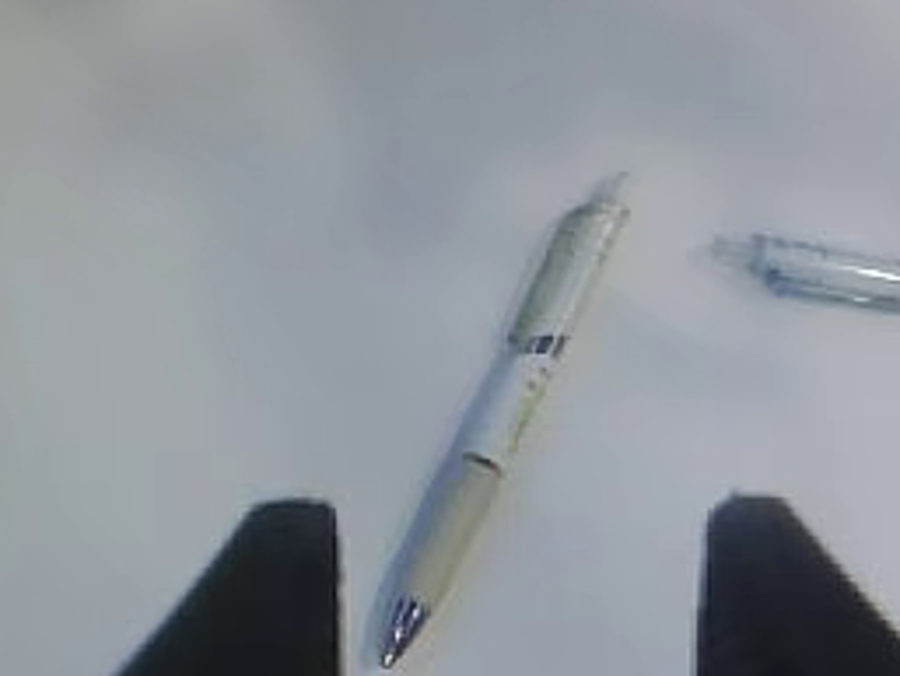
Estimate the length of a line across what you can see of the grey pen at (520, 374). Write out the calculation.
Actual size ≈ 14.8 cm
Edge pixels: (382, 666), (613, 179)
Size in the image = √((613 - 382)² + (666 - 179)²) = 539 px
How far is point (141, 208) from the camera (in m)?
0.449
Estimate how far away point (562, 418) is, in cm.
45.3
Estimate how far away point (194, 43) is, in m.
0.472
